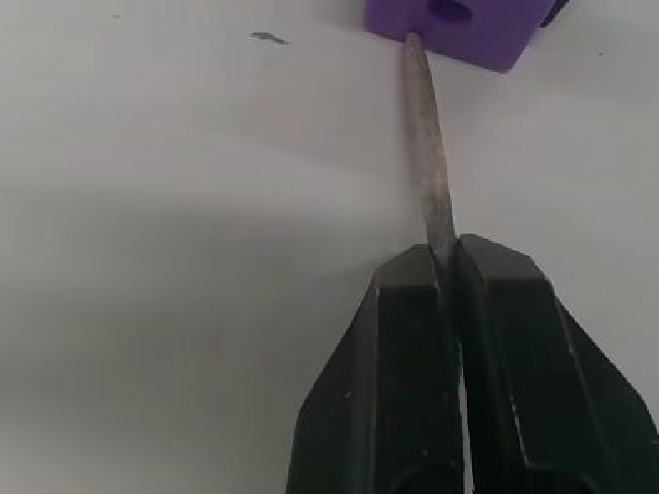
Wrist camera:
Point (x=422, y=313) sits 7.3 cm from the camera.
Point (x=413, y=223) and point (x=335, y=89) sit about 2.8 cm from each other.
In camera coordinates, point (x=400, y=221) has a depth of 11.3 cm.
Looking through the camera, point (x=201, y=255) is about 11.2 cm away.
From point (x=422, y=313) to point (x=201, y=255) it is 5.1 cm.
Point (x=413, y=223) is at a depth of 11.3 cm.
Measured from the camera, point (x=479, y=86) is 11.7 cm away.
